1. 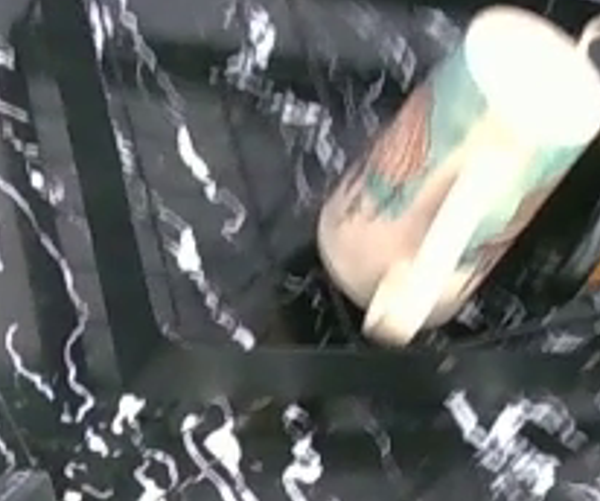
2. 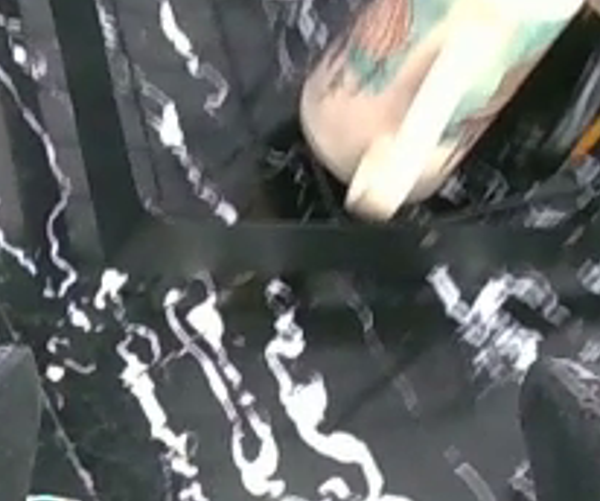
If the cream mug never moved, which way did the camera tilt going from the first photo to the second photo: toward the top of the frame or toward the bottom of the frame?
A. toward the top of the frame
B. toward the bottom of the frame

B.

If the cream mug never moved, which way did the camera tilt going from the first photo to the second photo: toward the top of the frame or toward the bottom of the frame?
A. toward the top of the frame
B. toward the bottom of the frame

B.

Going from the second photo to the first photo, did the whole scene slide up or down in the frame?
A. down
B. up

A.

